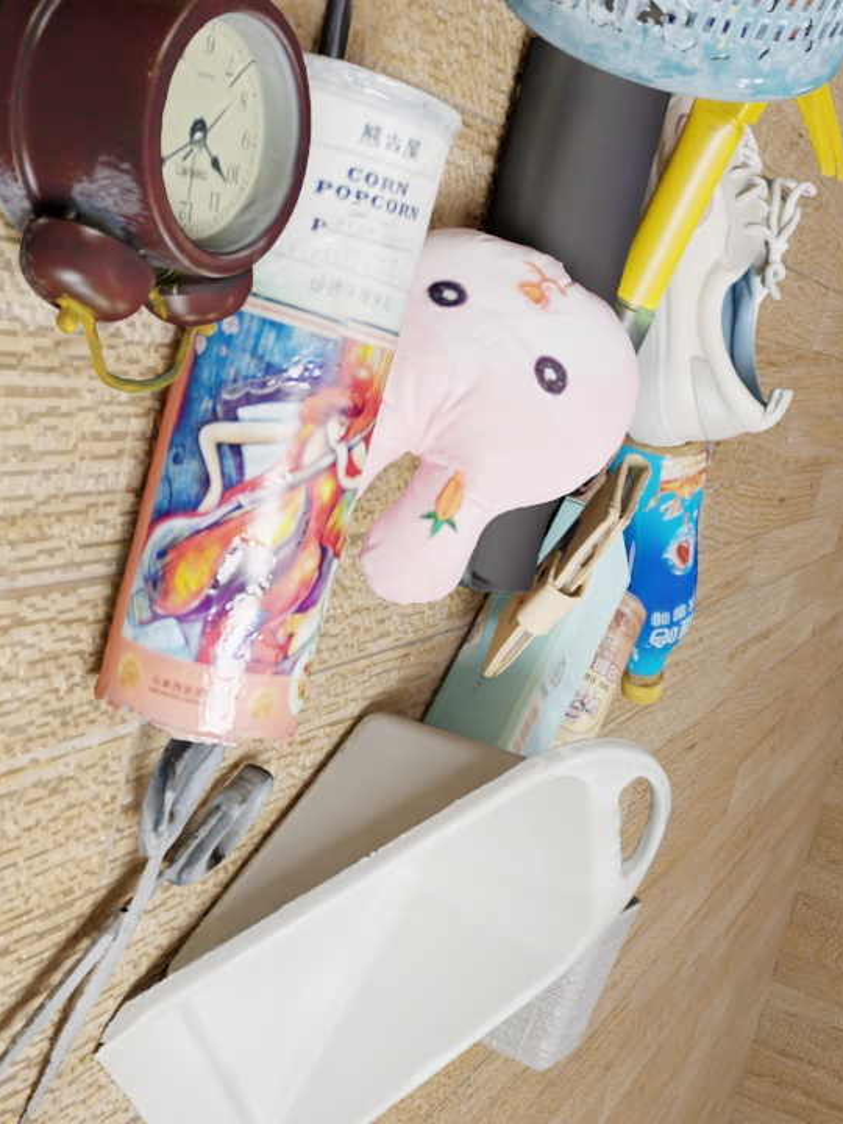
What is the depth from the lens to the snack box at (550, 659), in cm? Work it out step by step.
Edge pixels: (617, 536), (512, 753)
Real span across the view ~ 13.6 cm
Span in pixels = sqrt((617 - 512)**2 + (753 - 536)**2) = 241 px
Focal length ~ 1430 px
Depth = focal length * real span / span in pixels = 1430 * 13.6 / 241 = 80.7 cm
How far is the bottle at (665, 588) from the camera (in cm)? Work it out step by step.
Edge pixels: (660, 448), (654, 702)
Real span across the view ~ 16.9 cm
Span in pixels = sqrt((660 - 654)**2 + (702 - 448)**2) = 254 px
Depth = focal length * real span / span in pixels = 1430 * 16.9 / 254 = 95.1 cm
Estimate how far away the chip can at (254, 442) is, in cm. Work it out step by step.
Edge pixels: (368, 69), (184, 741)
Real span across the view ~ 22.9 cm
Span in pixels = sqrt((368 - 184)**2 + (741 - 69)**2) = 697 px
Depth = focal length * real span / span in pixels = 1430 * 22.9 / 697 = 47.0 cm
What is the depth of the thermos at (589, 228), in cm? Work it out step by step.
Edge pixels: (600, 69), (470, 588)
Real span across the view ~ 24.1 cm
Span in pixels = sqrt((600 - 470)**2 + (588 - 69)**2) = 535 px
Depth = focal length * real span / span in pixels = 1430 * 24.1 / 535 = 64.4 cm
